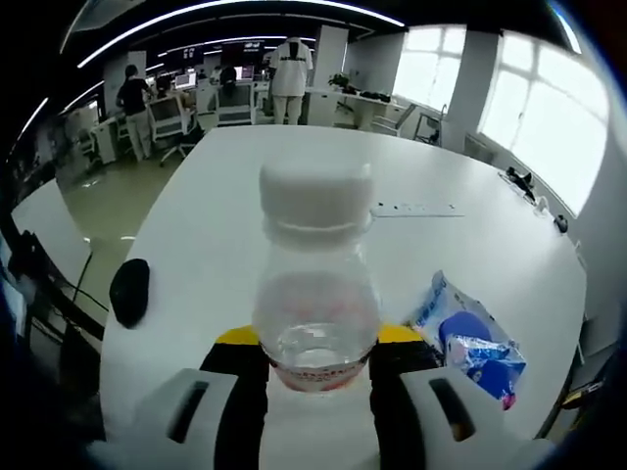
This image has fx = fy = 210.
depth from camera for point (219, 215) About 32.7 cm
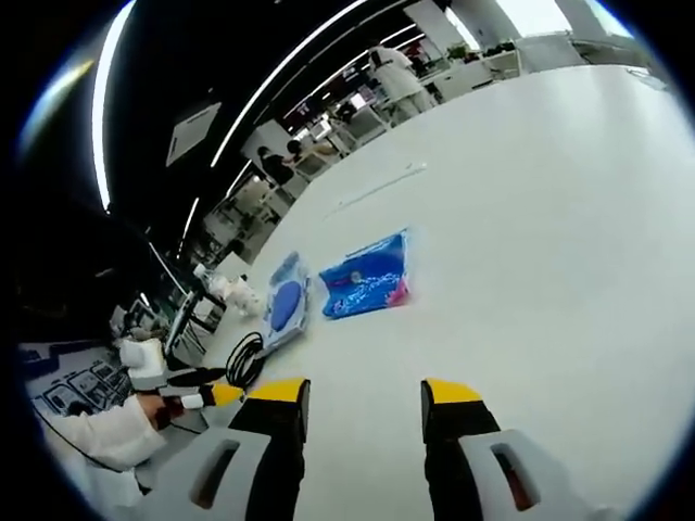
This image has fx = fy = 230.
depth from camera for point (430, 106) About 206.7 cm
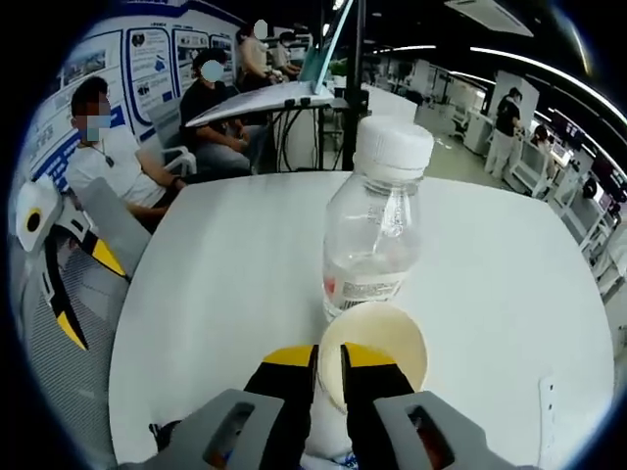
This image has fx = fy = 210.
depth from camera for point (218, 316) About 19.2 cm
